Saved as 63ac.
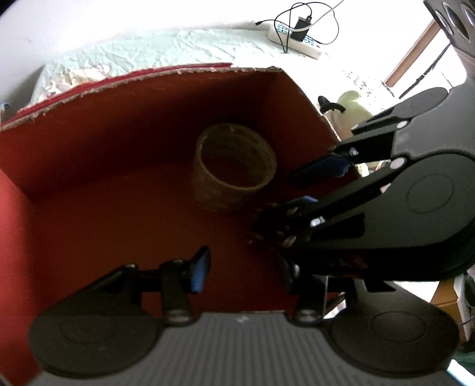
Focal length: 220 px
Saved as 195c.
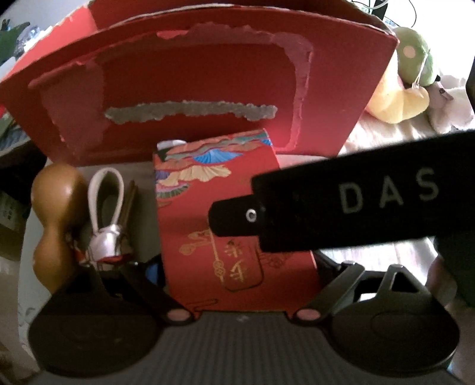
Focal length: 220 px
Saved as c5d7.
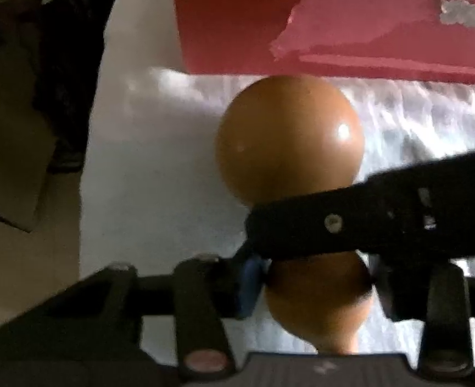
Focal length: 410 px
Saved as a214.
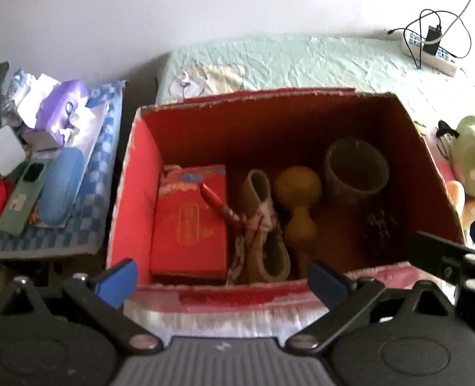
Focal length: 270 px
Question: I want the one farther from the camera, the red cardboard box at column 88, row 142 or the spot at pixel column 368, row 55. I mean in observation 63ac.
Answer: the spot at pixel column 368, row 55

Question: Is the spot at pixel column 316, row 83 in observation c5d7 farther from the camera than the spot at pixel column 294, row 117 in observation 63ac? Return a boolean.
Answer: false

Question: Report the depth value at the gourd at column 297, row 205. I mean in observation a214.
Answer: 12 inches

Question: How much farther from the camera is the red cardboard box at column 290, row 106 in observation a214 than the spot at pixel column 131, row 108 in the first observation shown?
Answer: 5 inches

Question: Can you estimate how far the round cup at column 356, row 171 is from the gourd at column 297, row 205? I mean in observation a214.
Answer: 4 inches

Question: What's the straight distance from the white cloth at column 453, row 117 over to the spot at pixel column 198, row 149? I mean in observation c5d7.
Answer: 5 inches

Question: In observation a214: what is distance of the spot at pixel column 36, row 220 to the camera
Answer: 15 inches

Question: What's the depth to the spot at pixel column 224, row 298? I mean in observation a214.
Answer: 7 inches

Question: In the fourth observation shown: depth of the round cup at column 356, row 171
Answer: 14 inches

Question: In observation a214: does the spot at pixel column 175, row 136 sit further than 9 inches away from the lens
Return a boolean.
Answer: true

